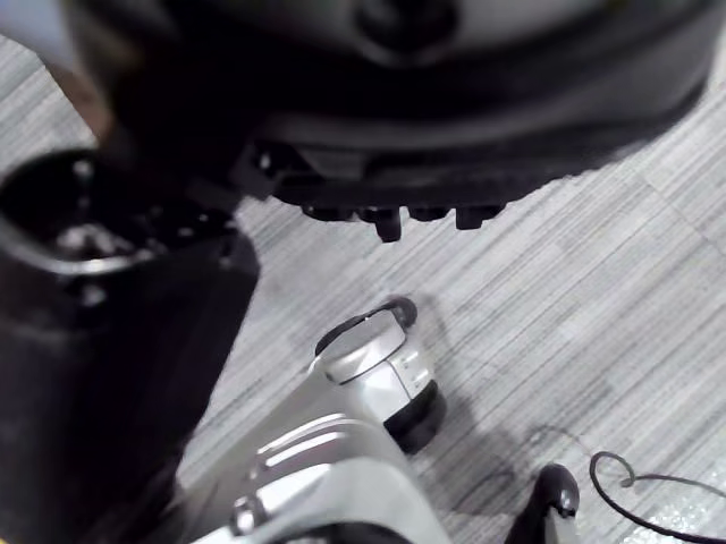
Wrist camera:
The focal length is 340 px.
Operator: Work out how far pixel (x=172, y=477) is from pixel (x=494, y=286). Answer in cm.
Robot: 61.0 centimeters
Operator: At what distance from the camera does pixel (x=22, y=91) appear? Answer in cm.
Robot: 76.5 centimeters
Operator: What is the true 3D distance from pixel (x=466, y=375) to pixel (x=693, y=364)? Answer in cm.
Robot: 37.4 centimeters
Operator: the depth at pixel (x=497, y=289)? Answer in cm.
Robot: 61.3 centimeters
